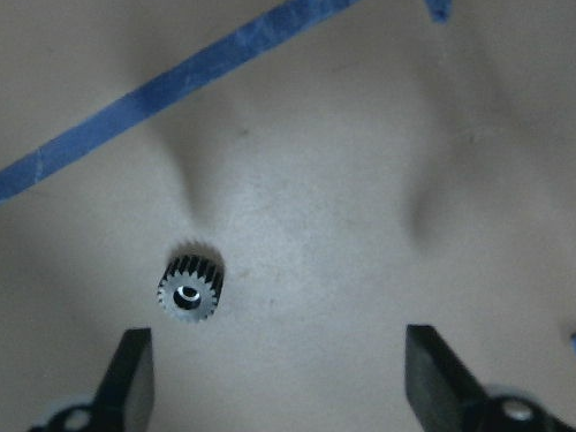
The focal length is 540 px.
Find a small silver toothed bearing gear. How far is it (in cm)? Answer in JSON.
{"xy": [190, 287], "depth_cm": 19.0}
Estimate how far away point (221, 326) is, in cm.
20.1
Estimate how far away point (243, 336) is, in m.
0.201
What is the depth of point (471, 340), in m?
0.190
